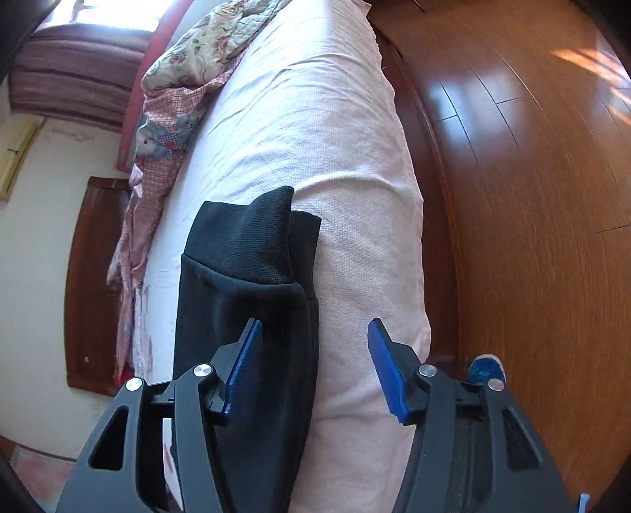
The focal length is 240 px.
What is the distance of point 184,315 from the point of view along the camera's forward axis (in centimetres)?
18.5

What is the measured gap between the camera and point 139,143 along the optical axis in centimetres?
42.5

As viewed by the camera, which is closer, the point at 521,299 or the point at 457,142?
the point at 521,299

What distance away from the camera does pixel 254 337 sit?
0.340 feet

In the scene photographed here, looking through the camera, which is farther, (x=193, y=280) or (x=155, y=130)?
(x=155, y=130)

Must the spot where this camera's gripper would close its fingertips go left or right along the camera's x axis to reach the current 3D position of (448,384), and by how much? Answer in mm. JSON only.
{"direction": "right", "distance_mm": 44}

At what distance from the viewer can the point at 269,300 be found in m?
0.121

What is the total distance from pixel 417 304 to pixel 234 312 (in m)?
0.148

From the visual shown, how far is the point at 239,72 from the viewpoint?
0.341m

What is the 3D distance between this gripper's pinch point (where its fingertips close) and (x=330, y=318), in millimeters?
21

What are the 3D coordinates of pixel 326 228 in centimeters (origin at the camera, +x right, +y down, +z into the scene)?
(0.8, -2.4, 16.0)

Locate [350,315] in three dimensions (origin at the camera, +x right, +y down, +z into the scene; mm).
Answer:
(23, 32, 152)

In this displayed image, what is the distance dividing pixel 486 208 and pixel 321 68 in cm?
46.6

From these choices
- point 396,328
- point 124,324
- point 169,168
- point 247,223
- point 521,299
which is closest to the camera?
point 247,223

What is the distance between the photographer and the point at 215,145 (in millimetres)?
305

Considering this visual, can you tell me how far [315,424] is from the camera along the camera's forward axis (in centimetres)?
13.1

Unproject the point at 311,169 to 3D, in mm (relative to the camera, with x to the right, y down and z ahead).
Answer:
(-3, -69, 170)

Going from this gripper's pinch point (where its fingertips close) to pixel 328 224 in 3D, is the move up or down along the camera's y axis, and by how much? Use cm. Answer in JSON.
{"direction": "up", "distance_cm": 6.3}

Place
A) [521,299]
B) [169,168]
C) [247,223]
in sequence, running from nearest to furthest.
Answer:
[247,223]
[521,299]
[169,168]

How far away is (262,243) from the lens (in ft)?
0.410

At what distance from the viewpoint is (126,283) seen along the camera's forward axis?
946 mm

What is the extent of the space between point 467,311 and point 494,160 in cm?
37.1

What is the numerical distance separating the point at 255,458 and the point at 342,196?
191 millimetres

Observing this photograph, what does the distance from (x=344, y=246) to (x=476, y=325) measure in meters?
0.446

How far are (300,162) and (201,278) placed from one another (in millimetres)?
113

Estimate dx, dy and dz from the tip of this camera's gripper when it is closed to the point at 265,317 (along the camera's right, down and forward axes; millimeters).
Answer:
(-28, -8, -3)
